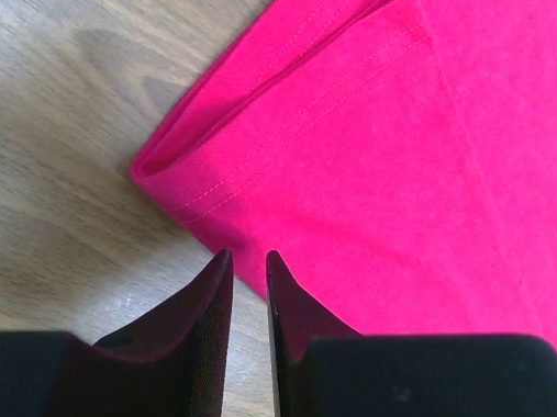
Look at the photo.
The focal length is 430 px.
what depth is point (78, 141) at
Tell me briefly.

Point (78, 141) appears at a camera distance of 135 mm.

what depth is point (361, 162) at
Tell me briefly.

Point (361, 162) appears at a camera distance of 186 mm.

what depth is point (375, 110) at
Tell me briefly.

Point (375, 110) appears at a camera distance of 182 mm.

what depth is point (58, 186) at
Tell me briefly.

Point (58, 186) appears at a camera distance of 135 mm.

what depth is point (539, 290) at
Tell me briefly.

Point (539, 290) appears at a camera distance of 283 mm.

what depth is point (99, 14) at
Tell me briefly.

Point (99, 14) appears at a camera distance of 129 mm.

